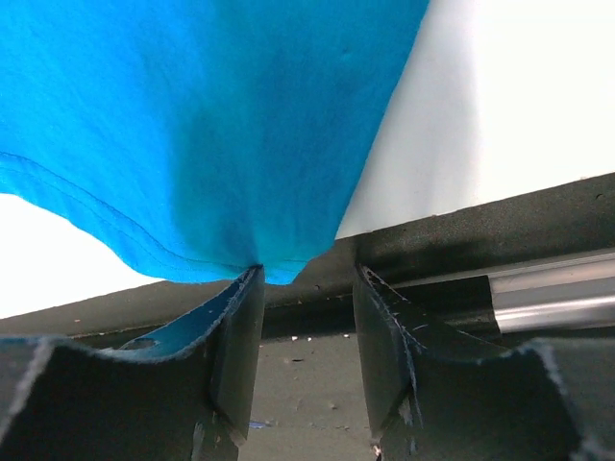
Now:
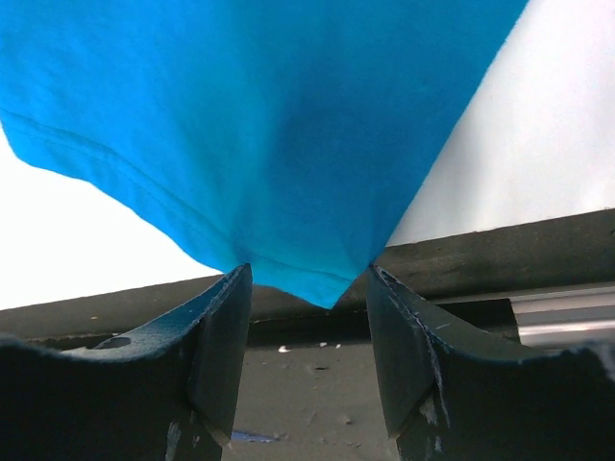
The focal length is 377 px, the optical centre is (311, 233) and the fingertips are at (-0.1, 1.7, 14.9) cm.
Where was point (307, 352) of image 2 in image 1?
[279, 347]
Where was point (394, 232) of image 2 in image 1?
[347, 222]
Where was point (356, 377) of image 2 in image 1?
[333, 367]
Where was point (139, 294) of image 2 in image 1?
[113, 298]
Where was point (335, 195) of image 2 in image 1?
[275, 188]
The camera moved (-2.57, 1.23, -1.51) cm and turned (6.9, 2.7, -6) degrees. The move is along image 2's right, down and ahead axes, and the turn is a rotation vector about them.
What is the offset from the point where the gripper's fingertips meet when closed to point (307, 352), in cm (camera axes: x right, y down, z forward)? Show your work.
Match in image 1: (279, 347)
Lens distortion: small
Corrected for the turn = (279, 347) rotated by (-6.9, -2.7, 6) degrees = (244, 394)
Shift in x = 244 − 307 = -63 px
Pixels from centre = 244 − 311 = -67 px
Depth = (focal length × move right − pixels from centre × move ahead) / shift = (377 × (-2.57) − (-67) × (-1.51)) / (-63) = (-968.89 − 101.17) / (-63) = -1070.06 / (-63) = 17.0 cm
Right of the camera = (x − centre x) × depth / focal length = (307 − 311) × 17.0 / 377 = -0.2 cm
Down from the camera = (y − centre y) × depth / focal length = (352 − 233) × 17.0 / 377 = 5.4 cm
Offset = (right, down, depth) − fingertips = (-0.2, 5.4, 17.0) − (-0.1, 1.7, 14.9) = (-0.1, 3.7, 2.1) cm
Is that point where the fingertips would close? no
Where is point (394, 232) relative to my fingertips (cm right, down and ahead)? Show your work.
Match in image 1: (347, 222)
Lens distortion: small
Corrected for the turn = (347, 222) rotated by (-6.9, -2.7, 6) degrees = (328, 270)
Shift in x = 328 − 394 = -66 px
Pixels from centre = 328 − 311 = 17 px
Depth = (focal length × move right − pixels from centre × move ahead) / shift = (377 × (-2.57) − 17 × (-1.51)) / (-66) = (-968.89 − (-25.67)) / (-66) = -943.22 / (-66) = 14.3 cm
Right of the camera = (x − centre x) × depth / focal length = (394 − 311) × 14.3 / 377 = 3.1 cm
Down from the camera = (y − centre y) × depth / focal length = (232 − 233) × 14.3 / 377 = 0.0 cm
Offset = (right, down, depth) − fingertips = (3.1, 0.0, 14.3) − (-0.1, 1.7, 14.9) = (3.2, -1.7, -0.6) cm
Is that point where the fingertips would close? maybe
